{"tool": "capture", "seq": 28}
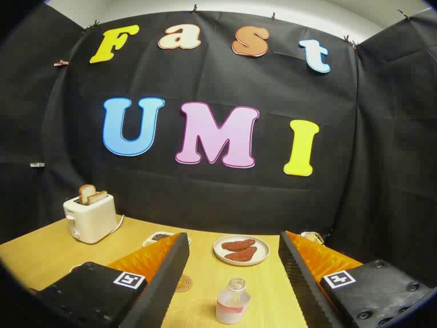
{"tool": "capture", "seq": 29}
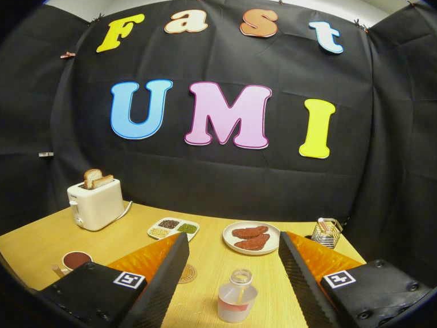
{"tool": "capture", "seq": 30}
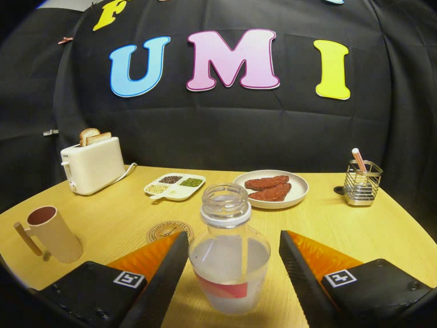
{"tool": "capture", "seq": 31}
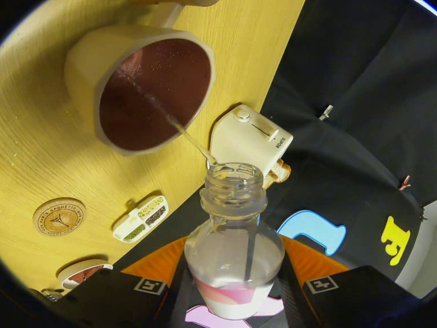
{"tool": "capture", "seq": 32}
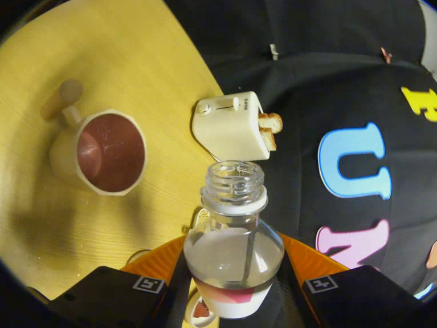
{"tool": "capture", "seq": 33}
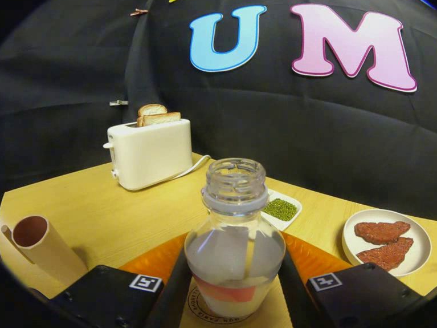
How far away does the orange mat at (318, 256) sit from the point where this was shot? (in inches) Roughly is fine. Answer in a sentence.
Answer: The orange mat at (318, 256) sits about 4 inches away.
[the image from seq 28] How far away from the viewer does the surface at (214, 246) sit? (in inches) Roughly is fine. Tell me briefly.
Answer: 23 inches, roughly.
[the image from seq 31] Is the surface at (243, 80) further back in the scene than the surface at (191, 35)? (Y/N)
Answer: Y
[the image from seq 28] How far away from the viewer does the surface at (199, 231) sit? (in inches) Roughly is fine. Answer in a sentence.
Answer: The depth is 29 inches.
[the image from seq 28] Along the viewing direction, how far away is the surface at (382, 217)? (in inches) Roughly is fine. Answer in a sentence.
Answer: I'd estimate 22 inches.
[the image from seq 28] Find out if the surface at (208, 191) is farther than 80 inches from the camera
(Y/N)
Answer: N
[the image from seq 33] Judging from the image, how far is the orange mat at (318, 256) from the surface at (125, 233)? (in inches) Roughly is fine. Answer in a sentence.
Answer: It's about 12 inches.
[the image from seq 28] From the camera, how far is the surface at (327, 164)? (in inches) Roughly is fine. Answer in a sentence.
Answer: Its depth is about 30 inches.
